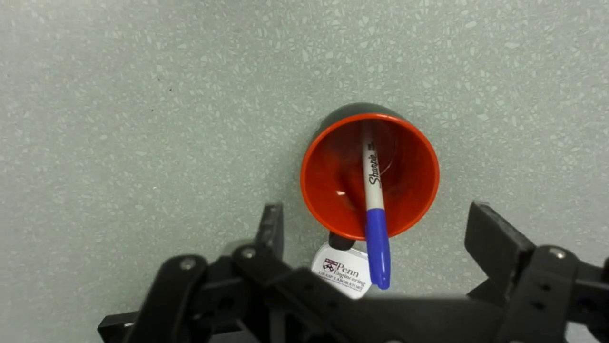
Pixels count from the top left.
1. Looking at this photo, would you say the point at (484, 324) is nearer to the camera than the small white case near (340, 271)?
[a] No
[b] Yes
[b]
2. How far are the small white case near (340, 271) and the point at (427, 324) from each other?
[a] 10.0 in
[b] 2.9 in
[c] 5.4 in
[a]
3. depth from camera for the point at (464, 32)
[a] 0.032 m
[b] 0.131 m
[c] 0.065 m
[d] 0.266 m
[d]
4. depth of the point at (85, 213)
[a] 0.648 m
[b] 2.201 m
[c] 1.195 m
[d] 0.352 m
[d]
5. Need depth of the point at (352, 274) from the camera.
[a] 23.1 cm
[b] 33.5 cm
[b]
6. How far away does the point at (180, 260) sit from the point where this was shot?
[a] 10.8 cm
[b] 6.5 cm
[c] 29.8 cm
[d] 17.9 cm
[a]
